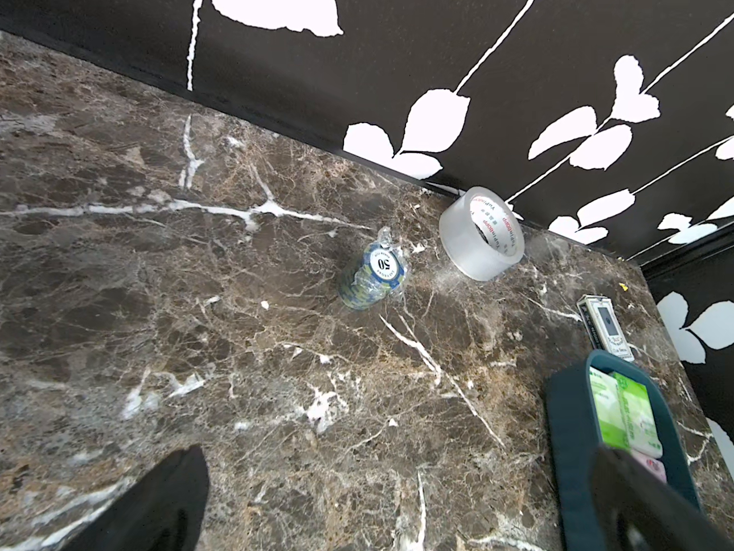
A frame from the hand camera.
Question: Depth-wise, which is further back, point (359, 183) or point (627, 319)?
Answer: Point (627, 319)

Question: Could you estimate how far point (463, 447) is from the camera?
Answer: Roughly 13.6 inches

Question: i need the depth for point (189, 49)
Answer: Roughly 13.5 inches

Question: Quick one: point (440, 143) nearer the lens than point (732, 425)? True or false?
Answer: True

Question: What distance separates point (365, 178) from the camera?
Answer: Roughly 16.7 inches

Question: How far is point (627, 319) away from point (463, 447)?
Answer: Roughly 17.9 inches

